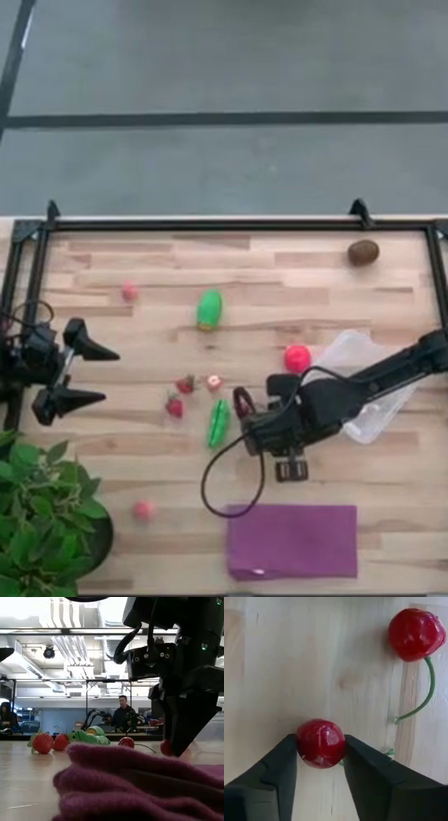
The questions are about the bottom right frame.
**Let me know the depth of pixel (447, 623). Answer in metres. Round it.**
0.12 m

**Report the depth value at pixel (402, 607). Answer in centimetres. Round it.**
12 cm

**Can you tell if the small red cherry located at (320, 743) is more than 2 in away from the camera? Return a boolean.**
true

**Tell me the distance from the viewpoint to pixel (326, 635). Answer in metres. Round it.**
0.11 m

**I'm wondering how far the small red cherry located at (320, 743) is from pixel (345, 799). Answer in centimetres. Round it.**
5 cm

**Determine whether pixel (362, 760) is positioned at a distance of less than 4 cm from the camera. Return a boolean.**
false

